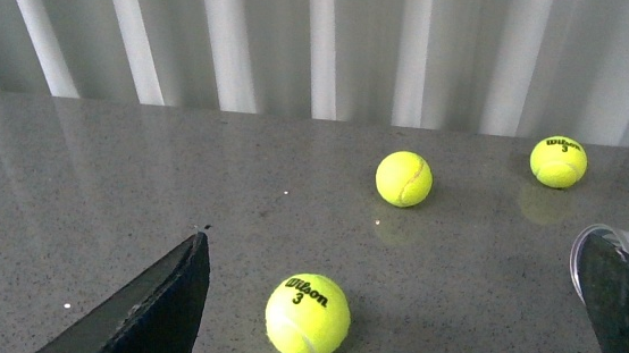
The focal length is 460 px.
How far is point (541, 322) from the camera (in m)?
0.414
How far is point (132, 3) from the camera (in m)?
0.675
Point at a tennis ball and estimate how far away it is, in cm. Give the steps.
Position in the image: (308, 310)
Opposite edges: (276, 348), (337, 287)
Size in pixels = √((337 - 276)² + (348 - 287)²) = 86 px
True size ≈ 6.6 cm
Distance = focal length × true size / size in pixels = 460 × 6.6 / 86 = 35.3 cm
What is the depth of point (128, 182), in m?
0.581
